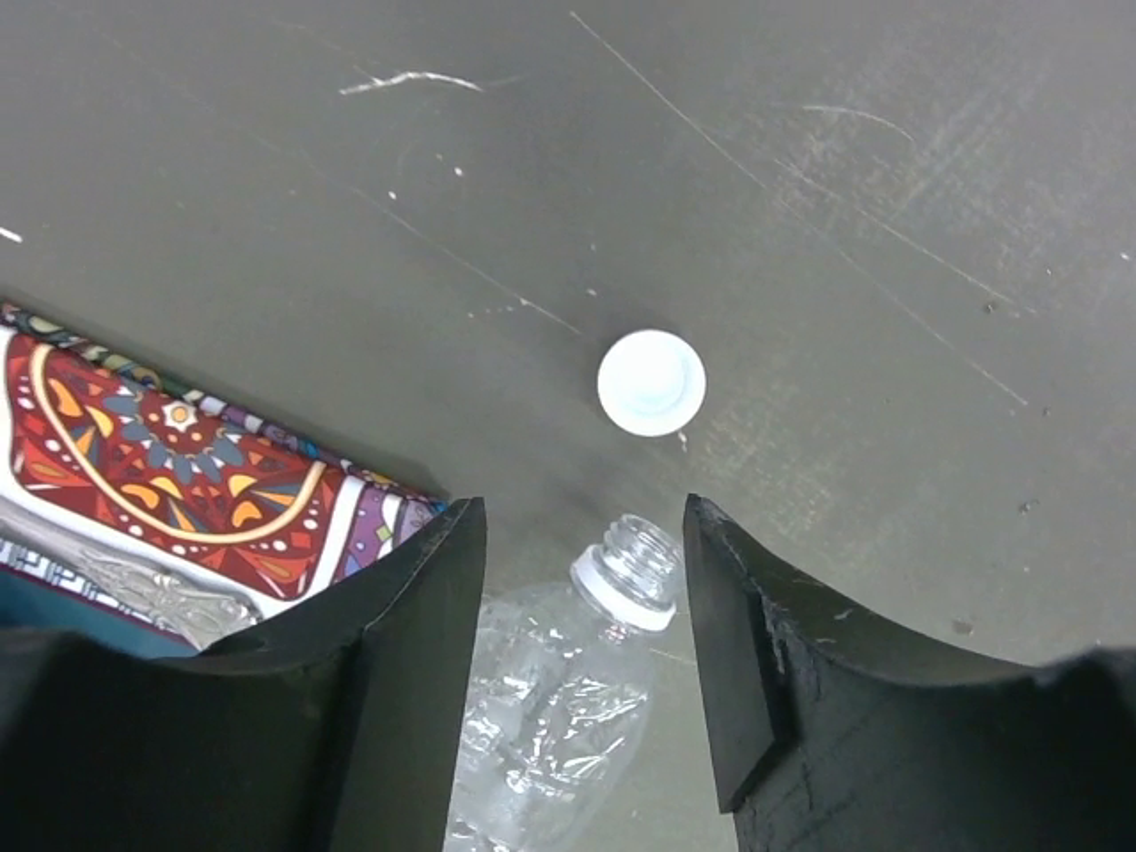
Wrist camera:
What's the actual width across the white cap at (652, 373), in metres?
0.031
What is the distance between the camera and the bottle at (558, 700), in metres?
0.193
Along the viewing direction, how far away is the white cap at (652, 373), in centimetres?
20.2
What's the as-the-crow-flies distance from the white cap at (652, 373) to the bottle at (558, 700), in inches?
3.8
